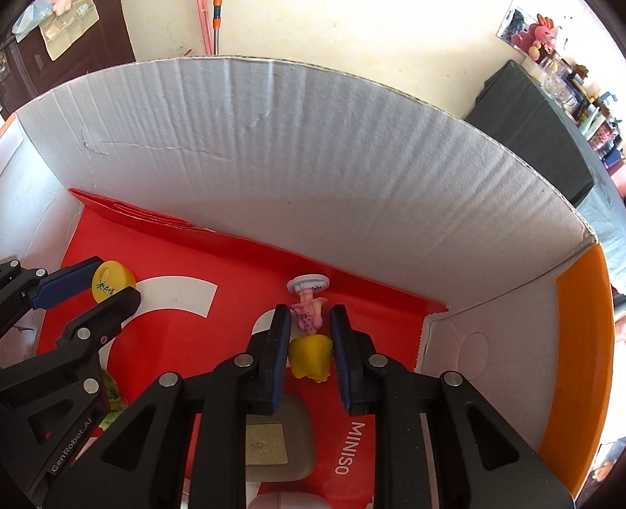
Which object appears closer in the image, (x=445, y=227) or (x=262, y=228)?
(x=445, y=227)

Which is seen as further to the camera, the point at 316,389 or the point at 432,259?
the point at 316,389

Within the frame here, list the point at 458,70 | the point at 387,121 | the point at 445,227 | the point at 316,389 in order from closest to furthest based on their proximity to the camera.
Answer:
1. the point at 387,121
2. the point at 445,227
3. the point at 316,389
4. the point at 458,70

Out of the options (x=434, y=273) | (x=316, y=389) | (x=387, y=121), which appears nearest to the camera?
(x=387, y=121)

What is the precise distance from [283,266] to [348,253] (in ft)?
0.125

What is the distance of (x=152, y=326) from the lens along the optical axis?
0.379 feet

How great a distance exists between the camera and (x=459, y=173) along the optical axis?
0.050m

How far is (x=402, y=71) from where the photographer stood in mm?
767

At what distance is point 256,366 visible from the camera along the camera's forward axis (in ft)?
0.246

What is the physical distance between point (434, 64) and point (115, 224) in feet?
3.645

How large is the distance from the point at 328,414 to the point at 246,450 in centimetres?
4.6

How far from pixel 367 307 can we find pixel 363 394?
6.6 cm

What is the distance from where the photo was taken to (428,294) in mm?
106

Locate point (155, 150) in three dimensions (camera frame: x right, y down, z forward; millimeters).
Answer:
(-58, -38, 72)

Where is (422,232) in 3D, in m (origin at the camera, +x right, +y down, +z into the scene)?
(0.034, -0.007, 0.073)

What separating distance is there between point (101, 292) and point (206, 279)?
0.069 m

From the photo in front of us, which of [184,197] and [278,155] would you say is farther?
[184,197]

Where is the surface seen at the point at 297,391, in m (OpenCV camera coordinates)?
(-0.008, 0.070, 0.113)

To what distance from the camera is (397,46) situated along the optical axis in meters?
0.668

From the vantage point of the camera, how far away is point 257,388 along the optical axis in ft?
0.224

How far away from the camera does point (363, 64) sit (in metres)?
0.794

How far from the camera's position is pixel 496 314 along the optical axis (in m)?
0.085

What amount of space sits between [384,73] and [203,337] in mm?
1114
